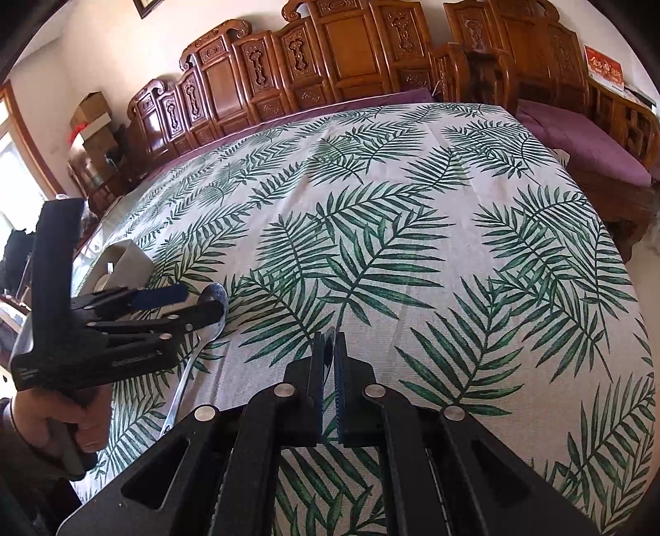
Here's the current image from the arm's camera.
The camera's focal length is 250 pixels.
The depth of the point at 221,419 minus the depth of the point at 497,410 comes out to -1.5 inches.
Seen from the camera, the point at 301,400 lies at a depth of 3.0 inches.
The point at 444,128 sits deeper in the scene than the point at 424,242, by 4.6 inches.
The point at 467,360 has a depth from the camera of 4.9 inches.
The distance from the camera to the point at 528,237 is 6.2 inches.
